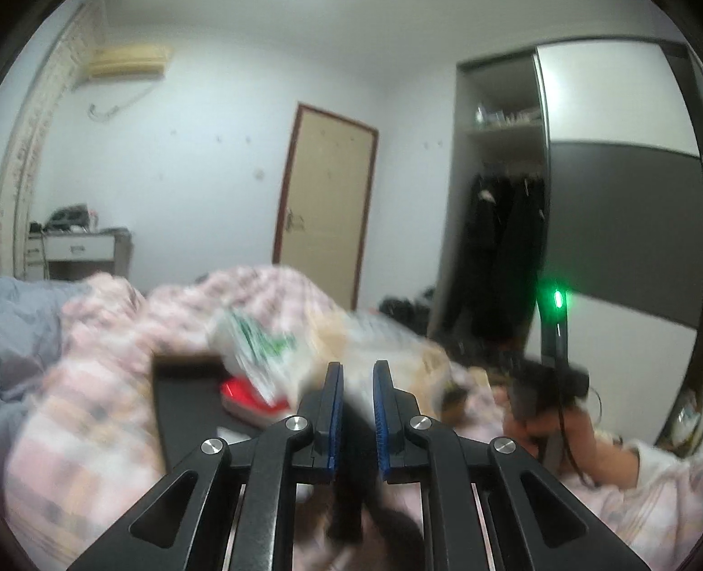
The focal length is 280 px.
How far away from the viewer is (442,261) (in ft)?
4.249

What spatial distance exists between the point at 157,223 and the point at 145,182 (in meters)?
0.353

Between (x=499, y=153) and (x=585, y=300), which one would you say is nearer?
(x=585, y=300)

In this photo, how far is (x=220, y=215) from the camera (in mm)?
1971

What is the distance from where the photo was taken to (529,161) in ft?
3.935

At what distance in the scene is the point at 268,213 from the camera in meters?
2.188

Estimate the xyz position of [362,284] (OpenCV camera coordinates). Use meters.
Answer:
(0.106, -0.014, 2.777)

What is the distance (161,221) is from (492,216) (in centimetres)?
216.6

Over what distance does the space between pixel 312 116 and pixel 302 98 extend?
0.216 m

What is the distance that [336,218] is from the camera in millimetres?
2534

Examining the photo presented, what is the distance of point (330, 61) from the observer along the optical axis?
6.958 ft

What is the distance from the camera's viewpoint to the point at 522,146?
111.1cm

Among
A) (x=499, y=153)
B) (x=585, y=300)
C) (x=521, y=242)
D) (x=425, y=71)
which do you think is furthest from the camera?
(x=425, y=71)

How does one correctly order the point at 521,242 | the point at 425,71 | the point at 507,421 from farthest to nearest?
1. the point at 425,71
2. the point at 521,242
3. the point at 507,421

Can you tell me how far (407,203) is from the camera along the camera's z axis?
228.0cm

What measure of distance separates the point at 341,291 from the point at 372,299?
31.3 centimetres

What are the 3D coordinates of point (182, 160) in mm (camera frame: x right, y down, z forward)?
(-1296, -971, 1698)

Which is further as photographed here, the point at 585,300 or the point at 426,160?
the point at 426,160

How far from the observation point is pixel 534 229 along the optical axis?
997 millimetres

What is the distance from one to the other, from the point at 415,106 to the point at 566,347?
270.6cm

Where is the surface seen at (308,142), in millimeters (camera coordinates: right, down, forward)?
(-381, -1266, 2221)

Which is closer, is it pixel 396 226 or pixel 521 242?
pixel 521 242

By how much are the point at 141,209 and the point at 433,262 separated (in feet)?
7.443
